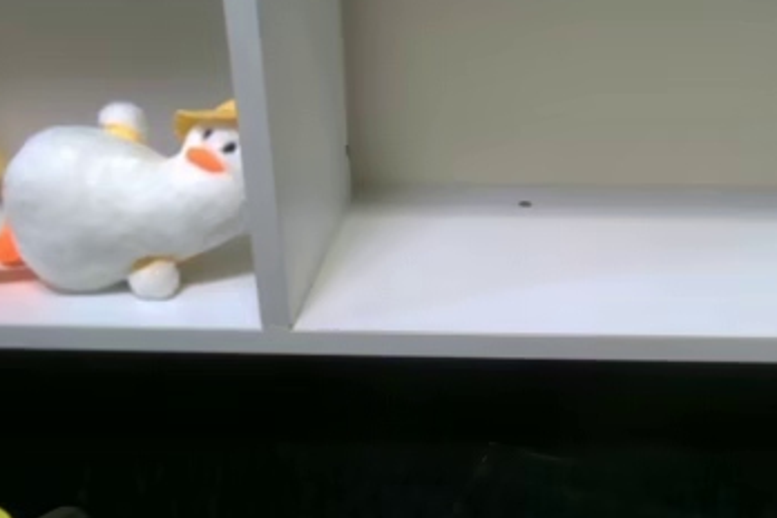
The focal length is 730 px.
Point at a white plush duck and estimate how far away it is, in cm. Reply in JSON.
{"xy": [119, 210], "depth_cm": 31.5}
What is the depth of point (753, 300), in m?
0.34
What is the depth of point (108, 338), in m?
0.31
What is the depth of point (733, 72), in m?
0.44
